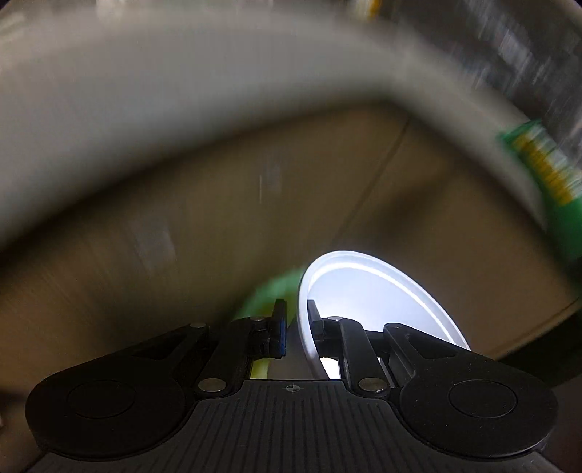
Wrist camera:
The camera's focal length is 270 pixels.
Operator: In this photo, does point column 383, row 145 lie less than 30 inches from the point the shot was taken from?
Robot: yes
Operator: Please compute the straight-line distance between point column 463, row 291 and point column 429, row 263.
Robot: roughly 2.7 inches
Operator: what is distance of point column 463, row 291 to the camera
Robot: roughly 12.9 inches
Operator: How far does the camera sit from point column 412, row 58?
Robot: roughly 8.3 inches
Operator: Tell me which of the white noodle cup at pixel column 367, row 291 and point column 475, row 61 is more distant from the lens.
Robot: point column 475, row 61
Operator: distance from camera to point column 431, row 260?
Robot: roughly 13.5 inches
